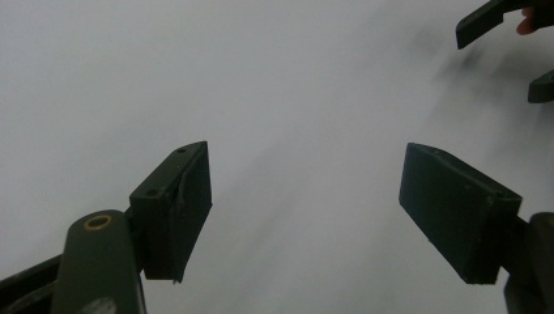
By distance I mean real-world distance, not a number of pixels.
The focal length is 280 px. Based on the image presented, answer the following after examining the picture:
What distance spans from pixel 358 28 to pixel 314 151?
160 mm

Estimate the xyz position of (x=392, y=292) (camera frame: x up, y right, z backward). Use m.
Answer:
(-0.080, 0.068, -0.166)

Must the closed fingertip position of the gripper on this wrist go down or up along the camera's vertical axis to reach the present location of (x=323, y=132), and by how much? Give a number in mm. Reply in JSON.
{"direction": "up", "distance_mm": 26}

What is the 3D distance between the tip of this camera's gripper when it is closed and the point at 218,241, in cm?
8.1

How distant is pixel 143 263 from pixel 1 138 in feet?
0.596

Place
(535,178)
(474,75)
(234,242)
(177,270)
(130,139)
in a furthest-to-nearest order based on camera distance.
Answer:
(474,75)
(535,178)
(130,139)
(234,242)
(177,270)

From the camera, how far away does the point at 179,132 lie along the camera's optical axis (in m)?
0.198

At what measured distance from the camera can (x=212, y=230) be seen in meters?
0.169

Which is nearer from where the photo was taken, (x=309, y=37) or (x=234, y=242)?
(x=234, y=242)

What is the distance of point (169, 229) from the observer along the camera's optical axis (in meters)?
0.070

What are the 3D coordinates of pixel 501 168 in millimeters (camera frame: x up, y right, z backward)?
(-9, 177, -223)

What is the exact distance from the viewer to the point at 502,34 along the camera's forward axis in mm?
313

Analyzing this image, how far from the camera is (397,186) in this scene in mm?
202

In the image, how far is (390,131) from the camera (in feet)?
0.742

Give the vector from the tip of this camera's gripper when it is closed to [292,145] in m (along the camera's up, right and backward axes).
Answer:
(0.016, 0.001, -0.092)

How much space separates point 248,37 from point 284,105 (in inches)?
3.21

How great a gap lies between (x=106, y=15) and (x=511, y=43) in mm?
409

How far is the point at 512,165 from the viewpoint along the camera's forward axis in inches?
8.88

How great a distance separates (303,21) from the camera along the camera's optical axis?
0.915 feet

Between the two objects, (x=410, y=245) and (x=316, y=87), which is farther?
(x=316, y=87)

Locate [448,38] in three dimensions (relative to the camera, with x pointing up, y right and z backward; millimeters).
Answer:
(126, 182, -299)

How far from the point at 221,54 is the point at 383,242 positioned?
19.3cm

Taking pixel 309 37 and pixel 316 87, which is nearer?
pixel 316 87

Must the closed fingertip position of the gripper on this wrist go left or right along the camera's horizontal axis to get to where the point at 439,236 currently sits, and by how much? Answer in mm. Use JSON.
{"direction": "right", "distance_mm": 39}

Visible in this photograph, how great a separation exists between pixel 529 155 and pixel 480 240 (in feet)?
0.749

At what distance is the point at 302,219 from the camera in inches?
7.10

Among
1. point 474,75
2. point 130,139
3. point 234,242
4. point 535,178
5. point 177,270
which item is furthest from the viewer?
point 474,75
